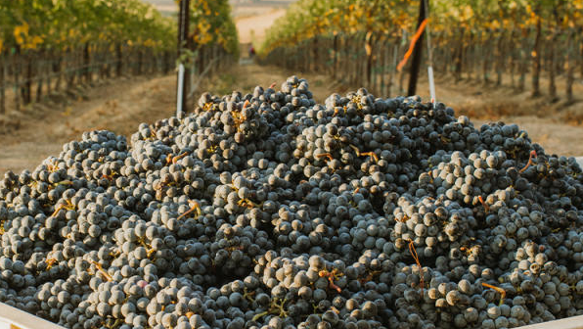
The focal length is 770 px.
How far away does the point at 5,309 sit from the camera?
61.0 inches

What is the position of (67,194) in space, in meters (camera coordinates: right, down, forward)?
(-0.62, 0.08, 2.12)

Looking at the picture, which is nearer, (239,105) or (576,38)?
(239,105)

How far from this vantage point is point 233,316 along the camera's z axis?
1613 mm

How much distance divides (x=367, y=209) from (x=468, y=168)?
0.29 m

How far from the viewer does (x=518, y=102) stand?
64.4 feet

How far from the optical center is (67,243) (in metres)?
1.93

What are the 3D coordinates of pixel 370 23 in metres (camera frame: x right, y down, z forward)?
(1.81, -3.22, 17.62)

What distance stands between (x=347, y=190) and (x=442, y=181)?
0.85 feet

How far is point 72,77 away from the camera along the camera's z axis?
22.0 m

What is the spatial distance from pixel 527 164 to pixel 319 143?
2.00 ft

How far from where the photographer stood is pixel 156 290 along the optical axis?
65.2 inches

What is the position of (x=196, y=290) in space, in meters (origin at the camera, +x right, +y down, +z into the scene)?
(-0.21, 0.27, 1.67)

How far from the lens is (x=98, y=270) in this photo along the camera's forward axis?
5.96 feet

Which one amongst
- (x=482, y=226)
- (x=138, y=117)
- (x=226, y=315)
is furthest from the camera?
(x=138, y=117)

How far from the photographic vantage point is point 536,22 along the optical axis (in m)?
18.1

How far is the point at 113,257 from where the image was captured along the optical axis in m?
1.87

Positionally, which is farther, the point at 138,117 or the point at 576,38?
the point at 576,38

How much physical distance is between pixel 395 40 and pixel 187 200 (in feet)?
57.7

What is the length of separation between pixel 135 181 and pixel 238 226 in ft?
1.44

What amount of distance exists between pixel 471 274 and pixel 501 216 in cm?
22

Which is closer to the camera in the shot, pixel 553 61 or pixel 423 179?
pixel 423 179

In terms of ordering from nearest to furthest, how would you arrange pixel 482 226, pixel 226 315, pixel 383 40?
pixel 226 315
pixel 482 226
pixel 383 40
